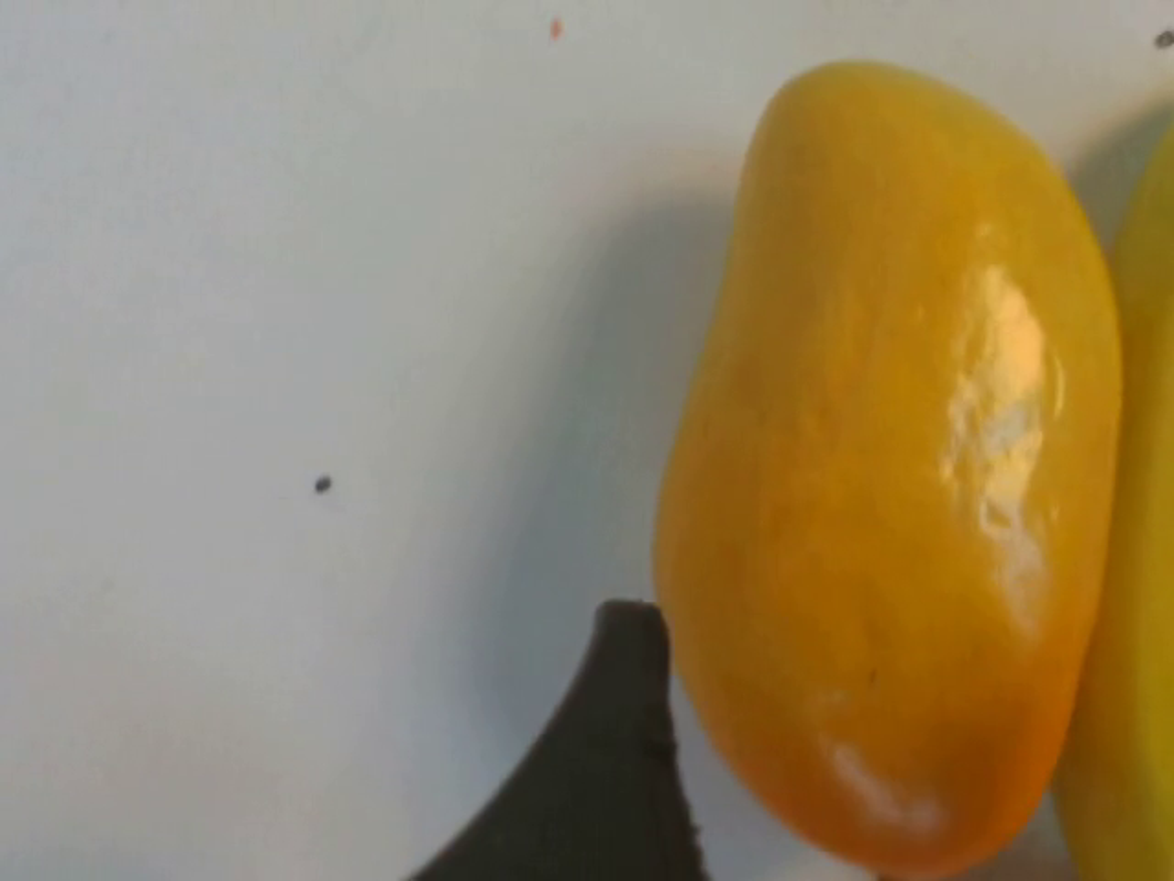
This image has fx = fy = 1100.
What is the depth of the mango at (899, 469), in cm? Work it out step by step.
Actual size ≈ 10.3 cm
Opposite edges: (807, 839), (989, 111)
Size in pixels = √((989 - 807)² + (839 - 111)²) = 750 px
Distance = focal length × actual size / size in pixels = 1100 × 10.3 / 750 = 15.1 cm
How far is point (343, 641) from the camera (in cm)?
21.0
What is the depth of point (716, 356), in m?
0.162
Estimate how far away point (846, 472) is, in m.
0.142
